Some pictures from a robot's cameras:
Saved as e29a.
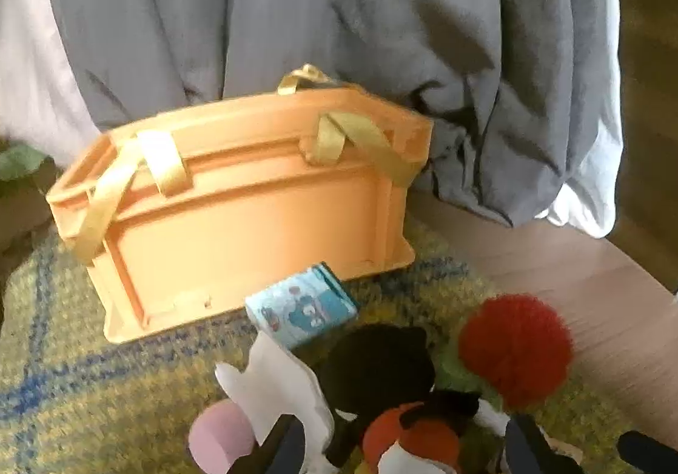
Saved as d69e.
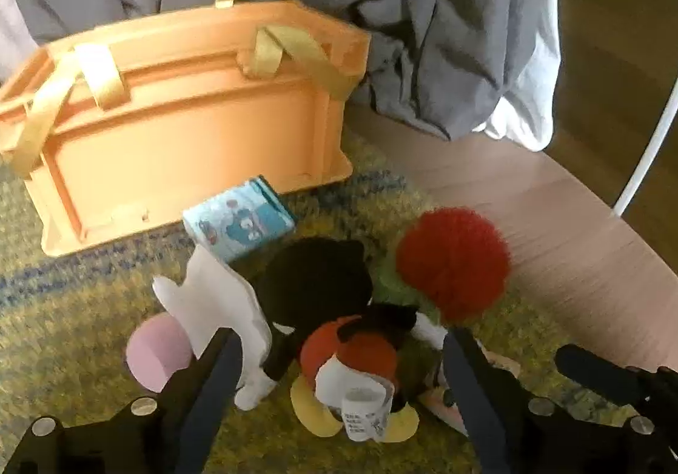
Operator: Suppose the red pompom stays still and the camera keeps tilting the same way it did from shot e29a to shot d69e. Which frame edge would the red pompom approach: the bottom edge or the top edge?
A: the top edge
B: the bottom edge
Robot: A: the top edge
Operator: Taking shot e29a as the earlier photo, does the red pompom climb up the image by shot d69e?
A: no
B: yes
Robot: B: yes
